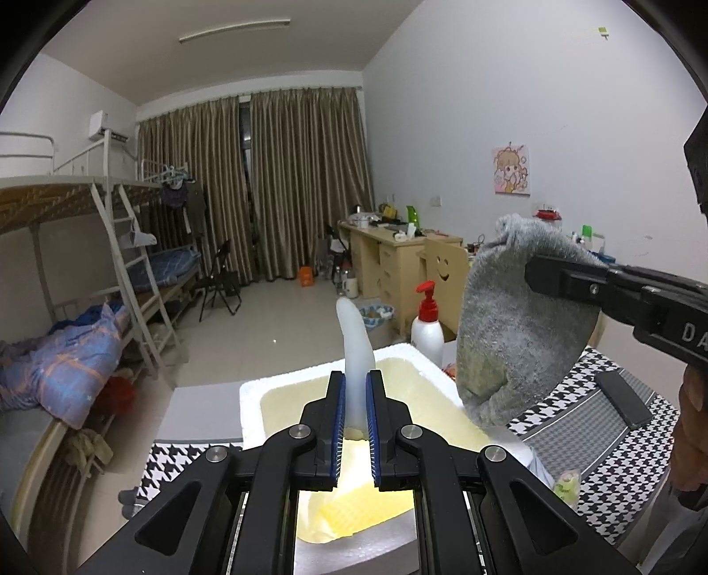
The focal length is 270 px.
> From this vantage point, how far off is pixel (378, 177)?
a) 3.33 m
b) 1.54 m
a)
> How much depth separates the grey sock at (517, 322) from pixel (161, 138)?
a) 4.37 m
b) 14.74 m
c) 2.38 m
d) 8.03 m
c)
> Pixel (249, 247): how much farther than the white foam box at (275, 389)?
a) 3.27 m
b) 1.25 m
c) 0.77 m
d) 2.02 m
a)
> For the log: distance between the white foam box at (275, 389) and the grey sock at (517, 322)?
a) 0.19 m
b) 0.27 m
a)
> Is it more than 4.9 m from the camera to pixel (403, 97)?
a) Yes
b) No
b)
